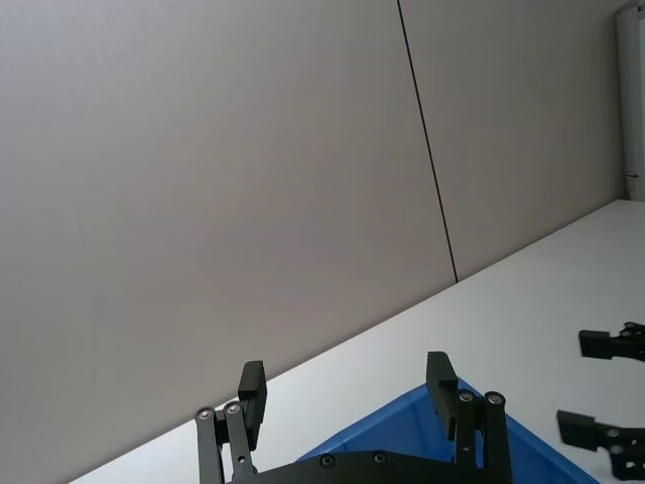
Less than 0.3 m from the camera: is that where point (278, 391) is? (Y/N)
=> N.
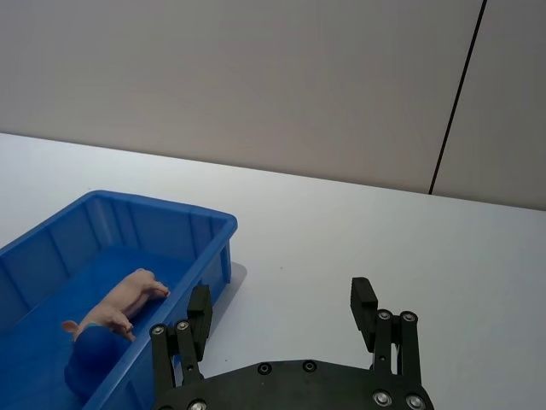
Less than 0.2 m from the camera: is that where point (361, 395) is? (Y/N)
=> Y.
